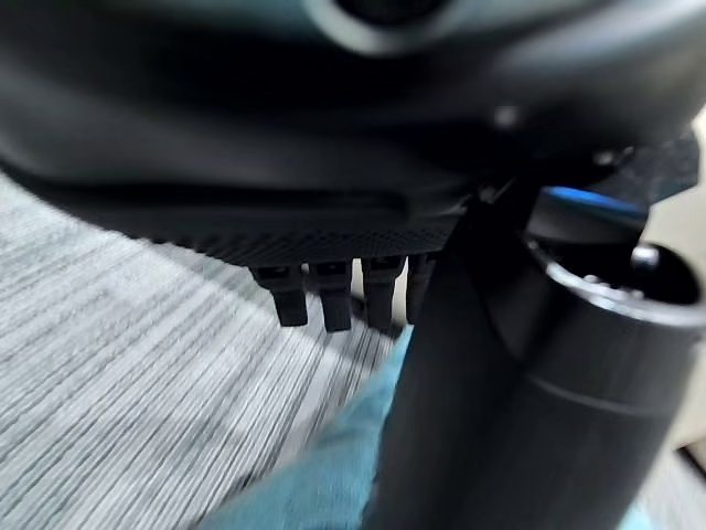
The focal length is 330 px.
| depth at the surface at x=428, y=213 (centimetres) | 7.6 |
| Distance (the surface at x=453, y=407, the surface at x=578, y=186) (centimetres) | 5.1 |
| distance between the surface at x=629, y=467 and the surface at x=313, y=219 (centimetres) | 8.0 |
